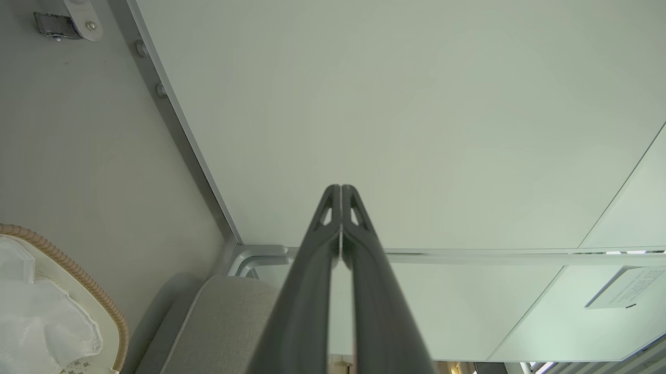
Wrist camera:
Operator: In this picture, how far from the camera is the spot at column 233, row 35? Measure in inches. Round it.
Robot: 19 in
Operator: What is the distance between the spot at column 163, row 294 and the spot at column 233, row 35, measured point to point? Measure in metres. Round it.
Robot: 0.64 m
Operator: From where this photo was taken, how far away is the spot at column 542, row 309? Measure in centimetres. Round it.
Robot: 102 cm
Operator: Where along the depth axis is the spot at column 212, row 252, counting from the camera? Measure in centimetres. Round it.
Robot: 85 cm
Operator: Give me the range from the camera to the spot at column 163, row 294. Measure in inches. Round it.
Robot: 25 in
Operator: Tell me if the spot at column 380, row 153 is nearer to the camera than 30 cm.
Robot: no
